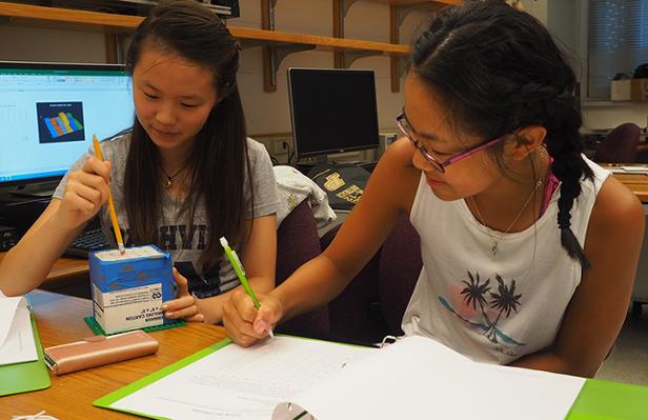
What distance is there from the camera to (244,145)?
1.39 metres

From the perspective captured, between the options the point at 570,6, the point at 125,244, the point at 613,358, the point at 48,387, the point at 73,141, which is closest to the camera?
the point at 48,387

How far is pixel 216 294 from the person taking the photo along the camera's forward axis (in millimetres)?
1349

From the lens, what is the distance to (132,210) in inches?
51.7

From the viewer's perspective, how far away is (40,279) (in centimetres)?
116

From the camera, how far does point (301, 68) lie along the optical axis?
8.83ft

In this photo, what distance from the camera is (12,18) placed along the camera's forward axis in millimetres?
1825

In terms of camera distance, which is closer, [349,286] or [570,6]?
[349,286]

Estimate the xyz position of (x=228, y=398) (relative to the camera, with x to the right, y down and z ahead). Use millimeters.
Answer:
(-107, 212, 753)

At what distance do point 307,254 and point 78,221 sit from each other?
49cm

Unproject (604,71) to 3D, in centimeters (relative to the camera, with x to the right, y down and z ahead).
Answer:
(247, -122, 589)

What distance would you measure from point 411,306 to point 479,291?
0.55ft

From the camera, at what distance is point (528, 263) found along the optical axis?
1.06 meters

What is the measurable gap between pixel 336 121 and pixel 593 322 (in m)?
1.99

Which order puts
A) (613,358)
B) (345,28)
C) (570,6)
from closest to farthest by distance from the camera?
(613,358), (345,28), (570,6)

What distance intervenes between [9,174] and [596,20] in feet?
17.9

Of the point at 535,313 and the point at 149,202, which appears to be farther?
the point at 149,202

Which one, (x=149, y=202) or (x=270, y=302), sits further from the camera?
(x=149, y=202)

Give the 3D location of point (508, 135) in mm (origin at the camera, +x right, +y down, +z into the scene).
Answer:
(254, -103, 922)

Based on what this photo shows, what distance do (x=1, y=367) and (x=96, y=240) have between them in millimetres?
790

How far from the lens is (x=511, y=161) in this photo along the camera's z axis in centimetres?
101

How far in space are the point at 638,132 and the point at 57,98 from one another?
370 cm

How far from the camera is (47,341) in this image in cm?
94
